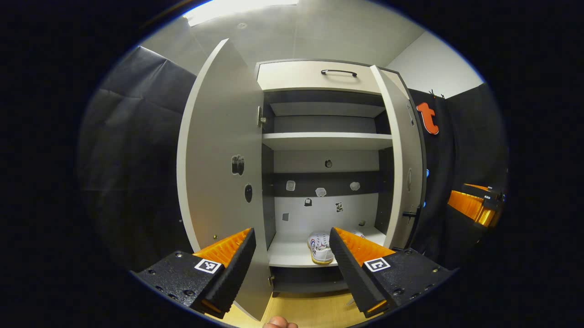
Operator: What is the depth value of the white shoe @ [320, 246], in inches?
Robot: 17.3 inches.
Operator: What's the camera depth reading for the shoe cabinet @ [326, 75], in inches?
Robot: 14.7 inches.
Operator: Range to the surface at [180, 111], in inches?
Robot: 21.5 inches.
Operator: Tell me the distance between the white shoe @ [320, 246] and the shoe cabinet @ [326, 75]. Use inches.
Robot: 25.9 inches.
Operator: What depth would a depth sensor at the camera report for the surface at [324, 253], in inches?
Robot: 14.4 inches.
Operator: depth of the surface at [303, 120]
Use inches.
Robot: 25.7 inches.
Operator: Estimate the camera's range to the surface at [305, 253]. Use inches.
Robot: 17.8 inches.
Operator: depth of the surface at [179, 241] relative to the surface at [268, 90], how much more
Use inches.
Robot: 3.0 inches.
